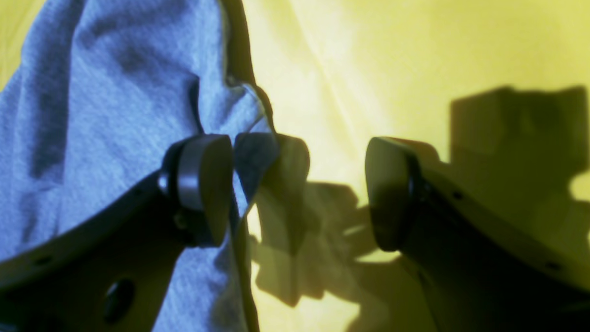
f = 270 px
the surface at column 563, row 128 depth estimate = 0.095 m
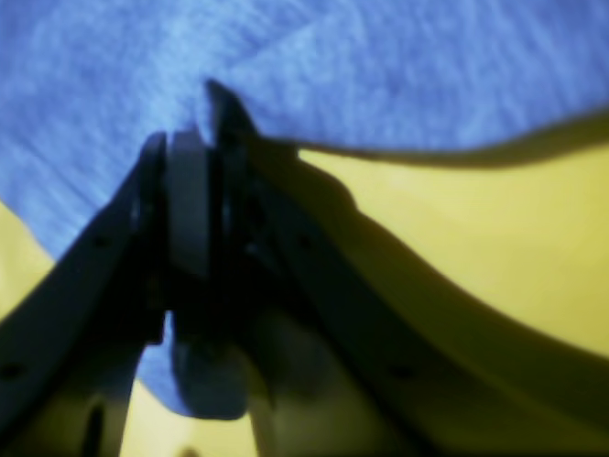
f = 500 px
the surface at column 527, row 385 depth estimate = 0.098 m
